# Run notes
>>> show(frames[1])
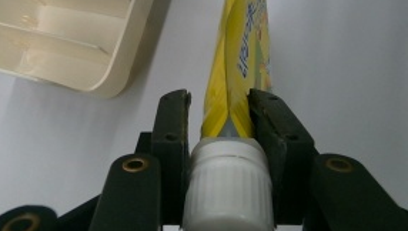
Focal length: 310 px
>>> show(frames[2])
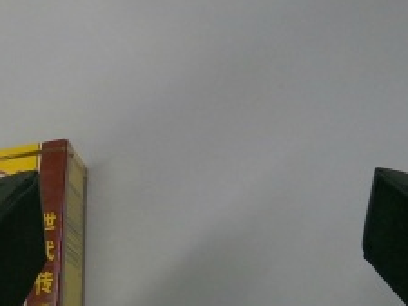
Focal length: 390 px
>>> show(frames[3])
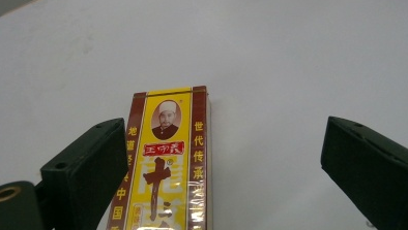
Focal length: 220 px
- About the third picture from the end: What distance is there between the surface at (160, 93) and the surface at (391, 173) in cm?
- ~19.1 centimetres
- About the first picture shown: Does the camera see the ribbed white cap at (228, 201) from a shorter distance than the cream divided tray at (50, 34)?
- Yes
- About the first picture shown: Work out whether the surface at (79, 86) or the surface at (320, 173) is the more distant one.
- The surface at (79, 86)
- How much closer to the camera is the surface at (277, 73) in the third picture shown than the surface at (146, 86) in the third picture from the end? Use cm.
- 8.6 centimetres
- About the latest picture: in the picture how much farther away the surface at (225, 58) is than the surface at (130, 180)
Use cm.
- ~7.3 centimetres
